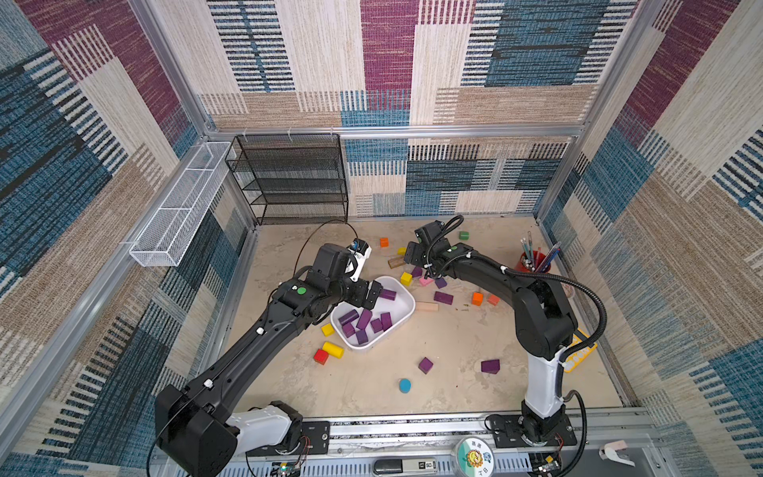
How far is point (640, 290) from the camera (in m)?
0.79
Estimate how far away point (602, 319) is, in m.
0.48
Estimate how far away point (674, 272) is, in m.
0.69
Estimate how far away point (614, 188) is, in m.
0.86
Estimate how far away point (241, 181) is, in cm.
111.2
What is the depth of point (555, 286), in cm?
53.7
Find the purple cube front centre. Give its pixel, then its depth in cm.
(425, 365), 84.5 cm
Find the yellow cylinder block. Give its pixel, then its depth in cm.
(337, 351), 87.2 cm
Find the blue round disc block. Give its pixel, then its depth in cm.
(405, 384), 81.5 cm
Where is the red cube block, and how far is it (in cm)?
(321, 356), 87.1 cm
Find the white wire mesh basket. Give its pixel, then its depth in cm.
(168, 234), 72.6 cm
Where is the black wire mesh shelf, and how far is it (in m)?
(272, 169), 1.080 m
